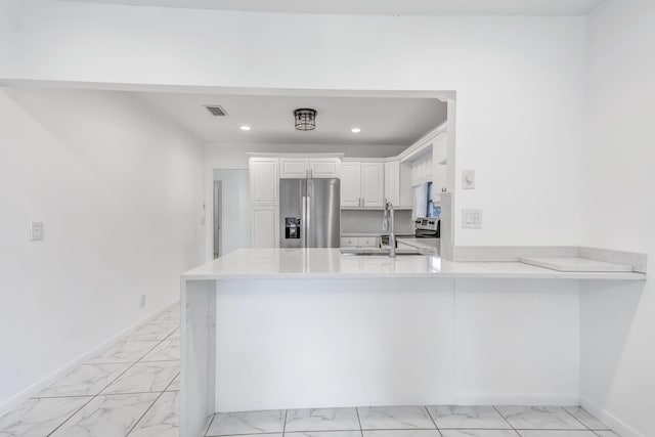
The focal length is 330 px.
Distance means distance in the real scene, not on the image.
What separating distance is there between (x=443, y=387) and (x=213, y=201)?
4.44 metres

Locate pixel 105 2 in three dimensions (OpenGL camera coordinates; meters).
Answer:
(-1.26, 1.23, -1.87)

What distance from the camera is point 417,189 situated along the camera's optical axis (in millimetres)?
4844

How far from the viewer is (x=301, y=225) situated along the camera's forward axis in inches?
182

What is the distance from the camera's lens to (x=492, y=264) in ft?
6.18

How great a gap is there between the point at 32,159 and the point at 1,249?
1.94ft

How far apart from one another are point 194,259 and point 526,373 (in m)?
4.25

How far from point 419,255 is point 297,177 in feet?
9.14

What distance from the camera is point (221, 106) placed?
354 cm

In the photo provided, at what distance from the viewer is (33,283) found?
2.09 metres

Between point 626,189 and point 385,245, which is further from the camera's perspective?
point 385,245

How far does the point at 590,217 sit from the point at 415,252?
1.19 meters

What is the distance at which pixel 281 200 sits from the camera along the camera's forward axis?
4645 millimetres

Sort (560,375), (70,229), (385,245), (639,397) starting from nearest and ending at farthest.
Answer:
(639,397), (560,375), (70,229), (385,245)

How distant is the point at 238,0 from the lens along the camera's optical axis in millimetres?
1843

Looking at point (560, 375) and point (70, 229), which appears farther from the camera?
point (70, 229)

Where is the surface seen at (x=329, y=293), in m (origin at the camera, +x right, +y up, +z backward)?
(0.01, -0.44, -1.94)

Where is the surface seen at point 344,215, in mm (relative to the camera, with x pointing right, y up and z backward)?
(282, 51, -5465)

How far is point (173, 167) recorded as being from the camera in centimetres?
410

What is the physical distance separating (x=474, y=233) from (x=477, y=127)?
0.65 meters

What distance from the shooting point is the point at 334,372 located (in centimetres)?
194

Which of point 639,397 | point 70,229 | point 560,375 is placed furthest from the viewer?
point 70,229
